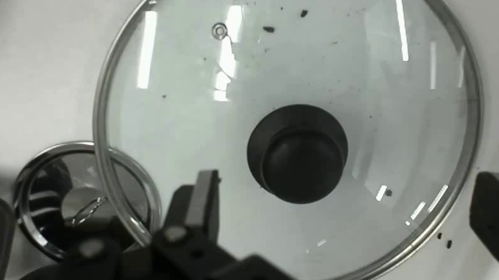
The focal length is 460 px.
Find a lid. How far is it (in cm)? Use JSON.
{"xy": [290, 73], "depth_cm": 30.1}
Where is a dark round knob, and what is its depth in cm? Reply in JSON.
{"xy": [299, 144], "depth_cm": 25.3}
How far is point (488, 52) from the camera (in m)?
0.300
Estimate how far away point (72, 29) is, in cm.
28.7
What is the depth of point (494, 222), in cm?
14.7
